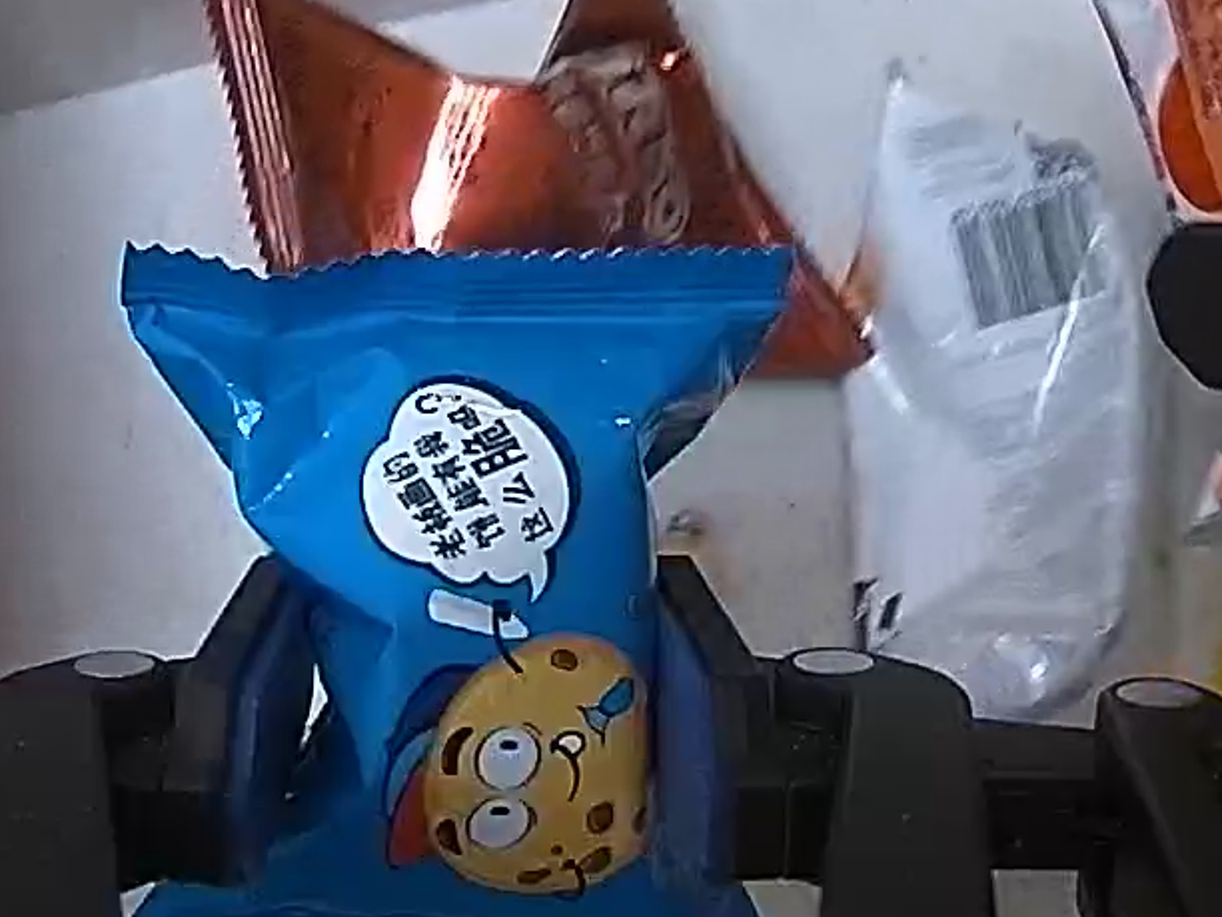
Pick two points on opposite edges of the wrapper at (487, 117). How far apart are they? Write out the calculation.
True size ≈ 7.5 cm
Opposite edges: (243, 165), (705, 75)
Apparent size = √((705 - 243)² + (165 - 75)²) = 471 px
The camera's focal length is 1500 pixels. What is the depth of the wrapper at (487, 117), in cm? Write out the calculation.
Depth = focal length · true size / apparent size = 1500 · 7.5 / 471 = 23.9 cm
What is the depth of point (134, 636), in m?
0.24
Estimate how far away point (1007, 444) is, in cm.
23.7
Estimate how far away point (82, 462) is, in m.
0.25
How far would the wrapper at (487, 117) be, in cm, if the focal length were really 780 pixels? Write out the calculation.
Depth = focal length · true size / apparent size = 780 · 7.5 / 471 = 12.4 cm
